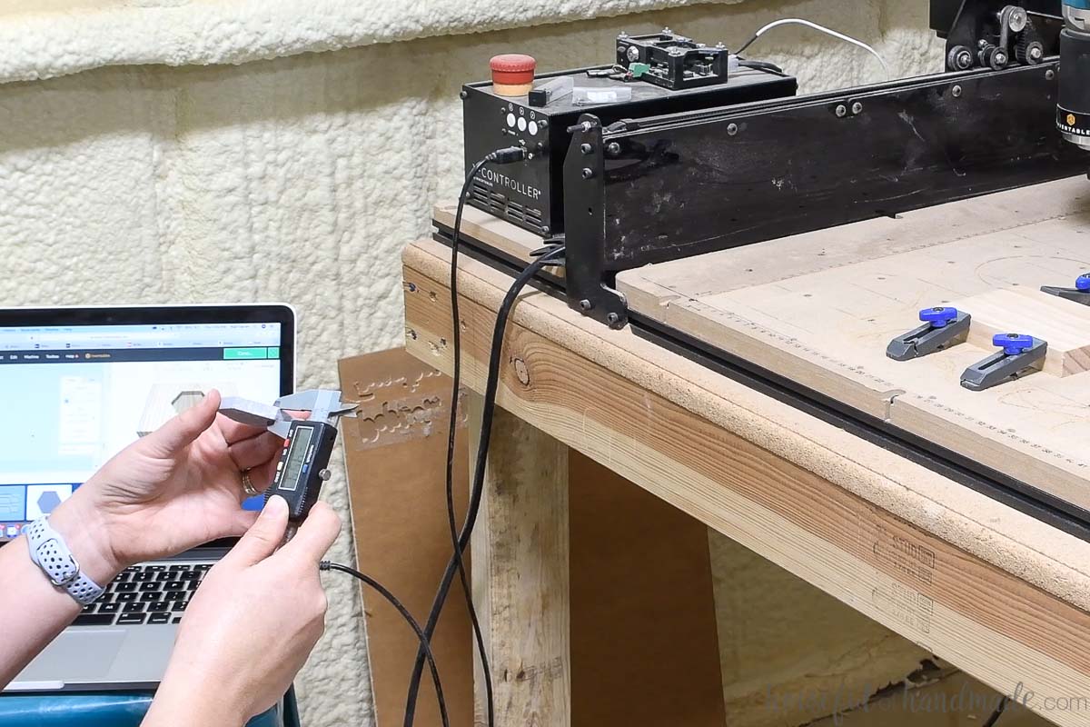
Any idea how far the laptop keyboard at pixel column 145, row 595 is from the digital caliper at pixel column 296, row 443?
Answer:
0.39 m
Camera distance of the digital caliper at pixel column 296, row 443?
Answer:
That's 1.28 m.
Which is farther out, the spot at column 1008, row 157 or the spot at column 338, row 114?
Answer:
The spot at column 338, row 114 is further.
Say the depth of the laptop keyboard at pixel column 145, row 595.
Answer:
The depth is 1.60 m.
